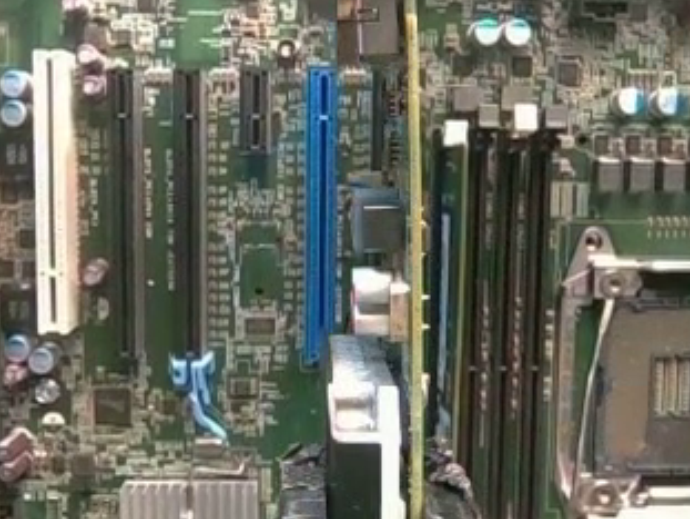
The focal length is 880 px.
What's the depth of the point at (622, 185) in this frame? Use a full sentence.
The distance between the lens and the point at (622, 185) is 278 mm.
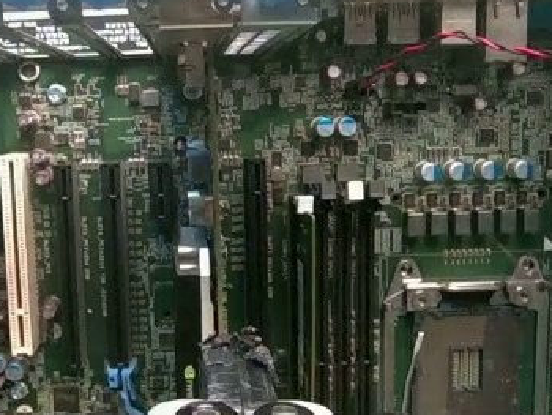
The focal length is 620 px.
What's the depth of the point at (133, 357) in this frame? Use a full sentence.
The distance between the lens and the point at (133, 357) is 277 mm.
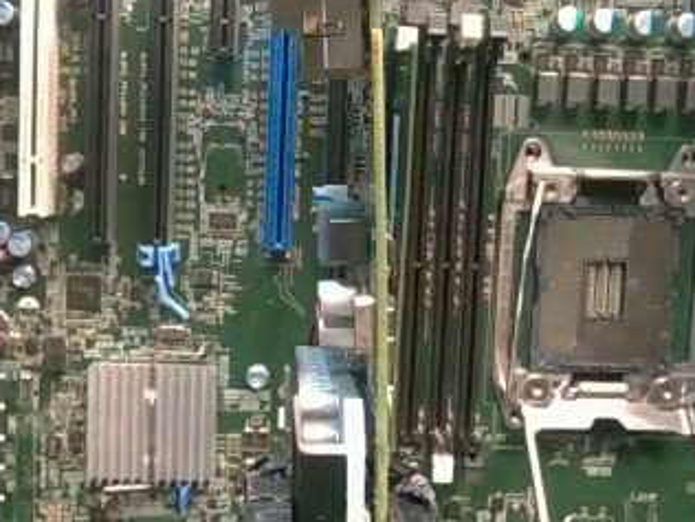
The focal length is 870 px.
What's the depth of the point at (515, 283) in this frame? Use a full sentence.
The distance between the lens and the point at (515, 283) is 309 mm.
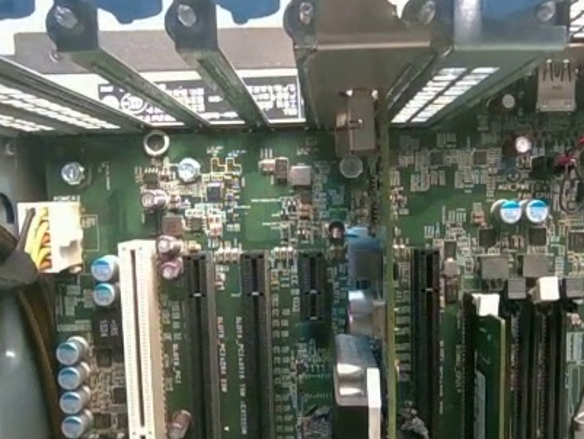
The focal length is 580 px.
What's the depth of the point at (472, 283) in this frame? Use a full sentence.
The distance between the lens and the point at (472, 283) is 207 mm.
